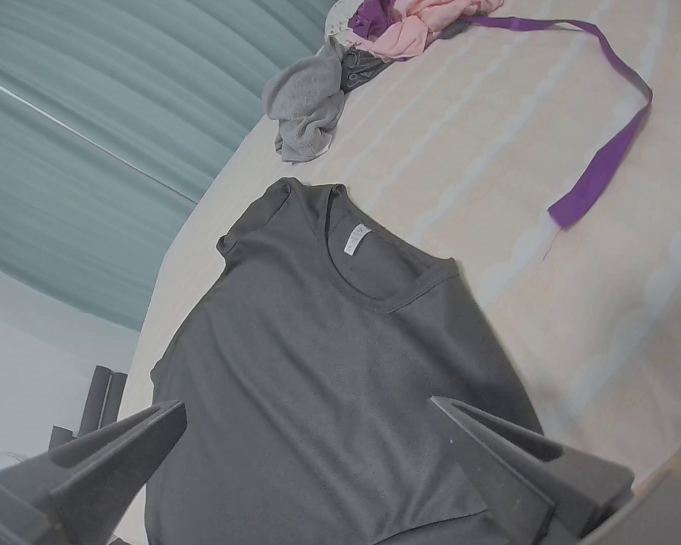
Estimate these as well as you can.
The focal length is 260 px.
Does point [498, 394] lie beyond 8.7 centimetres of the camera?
Yes

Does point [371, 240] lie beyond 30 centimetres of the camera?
No

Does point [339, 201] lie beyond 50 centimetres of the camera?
No

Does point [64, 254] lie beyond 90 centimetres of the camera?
Yes

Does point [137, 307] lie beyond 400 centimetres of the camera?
No

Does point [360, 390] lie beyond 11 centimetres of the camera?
Yes

